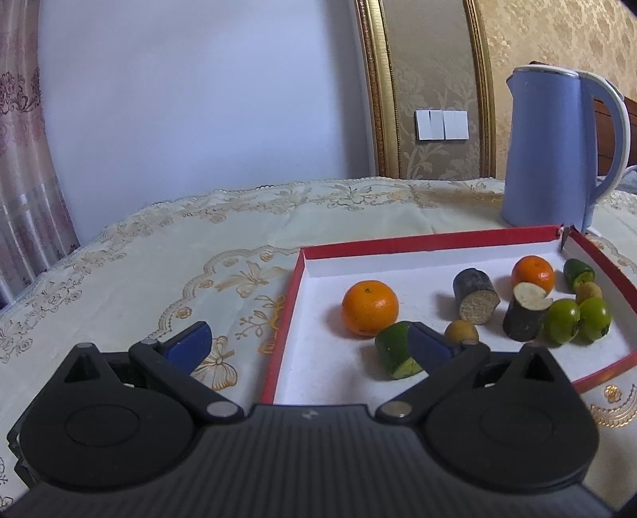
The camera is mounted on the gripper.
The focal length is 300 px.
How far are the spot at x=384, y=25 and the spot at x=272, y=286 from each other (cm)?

79.3

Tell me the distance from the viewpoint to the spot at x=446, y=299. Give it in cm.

24.0

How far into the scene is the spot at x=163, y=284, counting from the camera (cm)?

33.8

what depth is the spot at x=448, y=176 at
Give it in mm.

835

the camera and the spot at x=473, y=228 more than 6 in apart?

yes

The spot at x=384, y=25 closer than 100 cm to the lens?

yes

